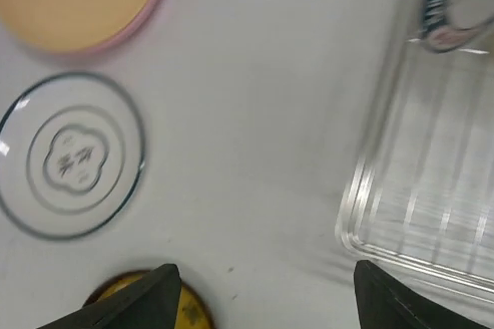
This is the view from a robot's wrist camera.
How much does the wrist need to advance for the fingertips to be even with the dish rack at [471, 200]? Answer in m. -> 0.161 m
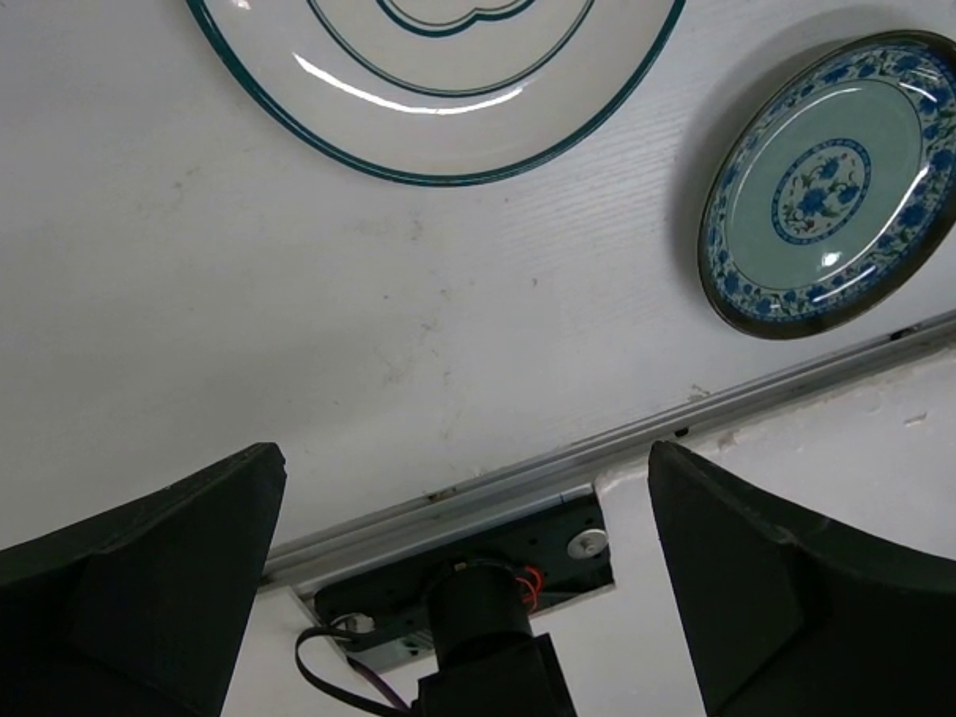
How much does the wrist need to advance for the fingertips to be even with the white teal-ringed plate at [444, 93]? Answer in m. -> 0.156 m
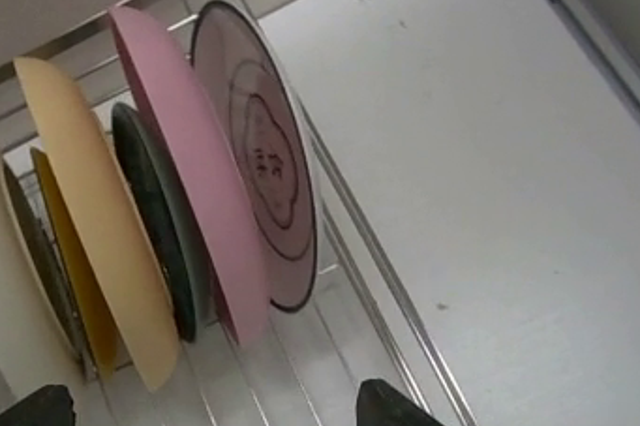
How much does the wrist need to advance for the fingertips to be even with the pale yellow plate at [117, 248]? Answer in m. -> 0.147 m
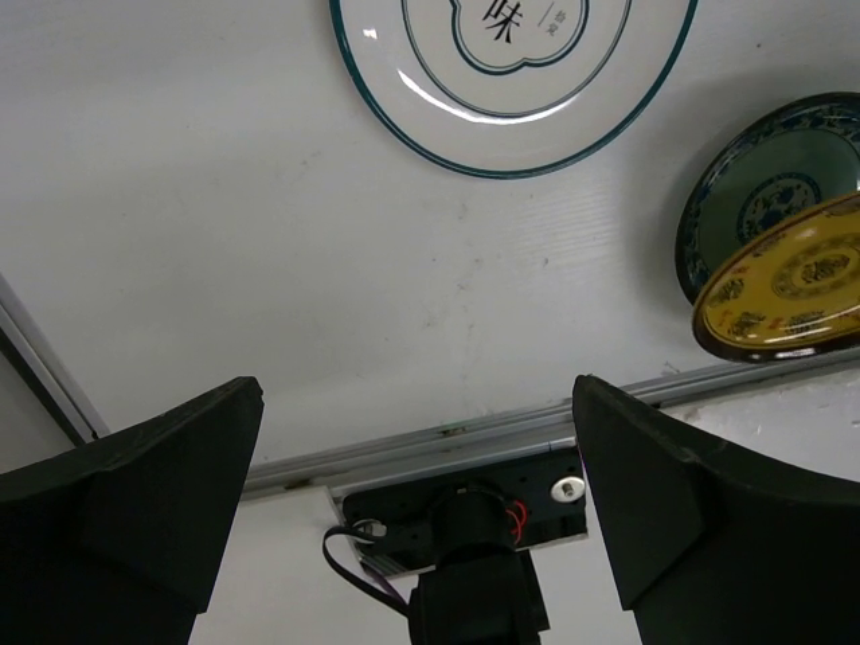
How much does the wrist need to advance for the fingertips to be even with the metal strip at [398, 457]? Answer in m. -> 0.102 m
